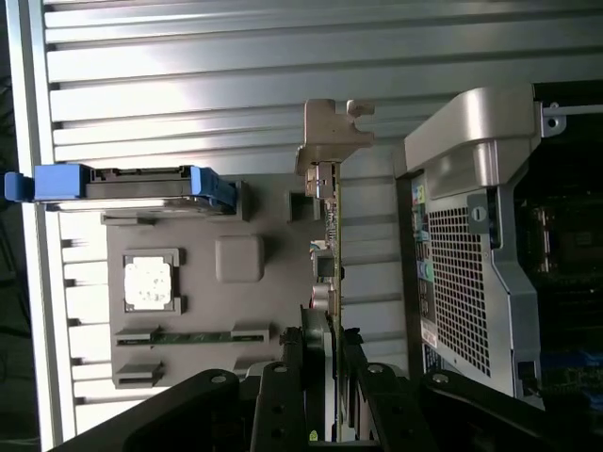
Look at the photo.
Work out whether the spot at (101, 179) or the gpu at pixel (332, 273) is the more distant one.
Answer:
the spot at (101, 179)
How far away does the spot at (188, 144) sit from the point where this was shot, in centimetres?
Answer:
Roughly 37.5 cm.
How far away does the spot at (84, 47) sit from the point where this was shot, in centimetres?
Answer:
Looks like 37.5 cm.
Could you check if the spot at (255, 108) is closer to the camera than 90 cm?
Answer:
yes
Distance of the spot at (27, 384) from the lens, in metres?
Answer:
Close to 1.220 m.
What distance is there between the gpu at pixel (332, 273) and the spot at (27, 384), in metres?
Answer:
About 1.489 m apart.
